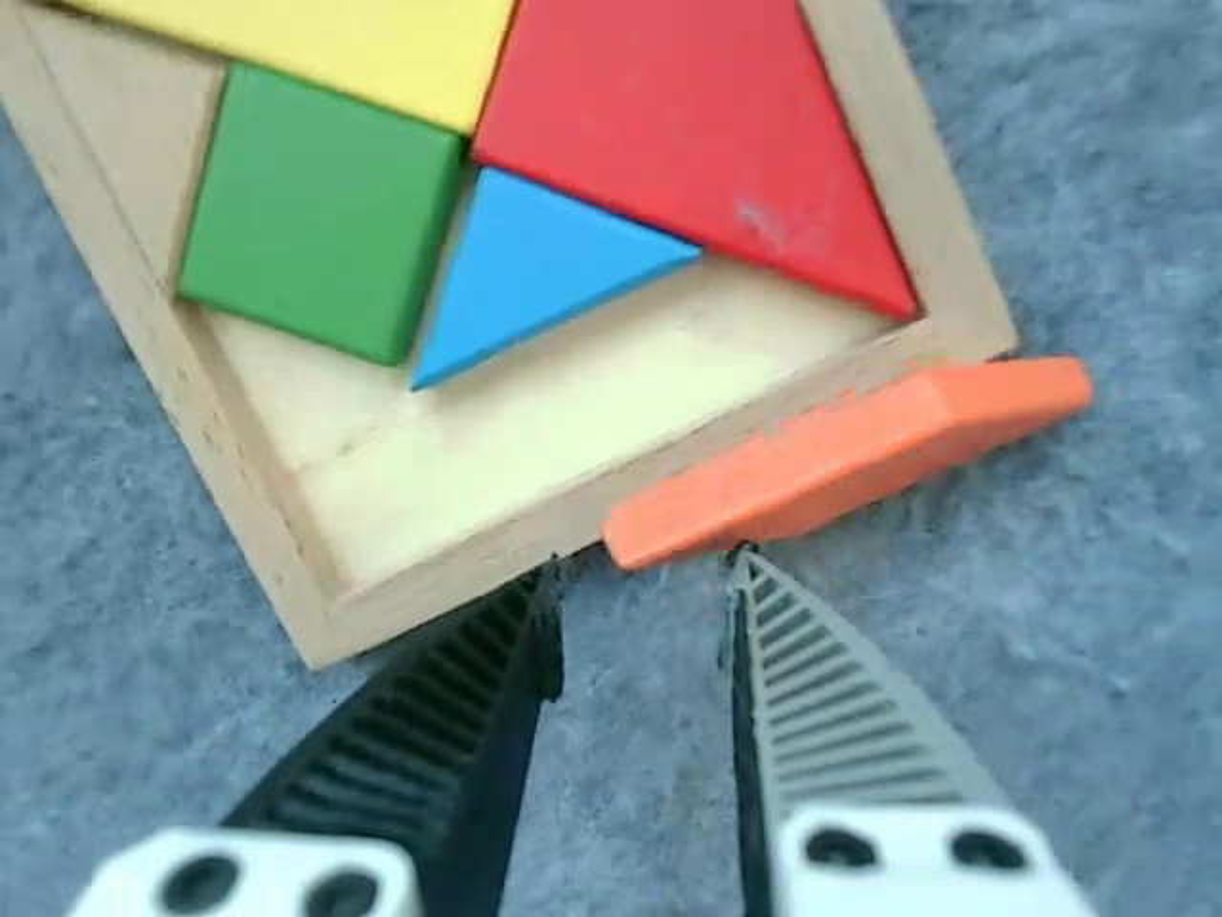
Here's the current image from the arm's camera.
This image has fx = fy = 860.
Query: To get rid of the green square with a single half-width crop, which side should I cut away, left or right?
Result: Left.
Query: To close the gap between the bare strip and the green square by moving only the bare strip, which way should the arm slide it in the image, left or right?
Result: Left.
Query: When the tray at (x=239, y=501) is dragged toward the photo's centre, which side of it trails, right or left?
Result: Left.
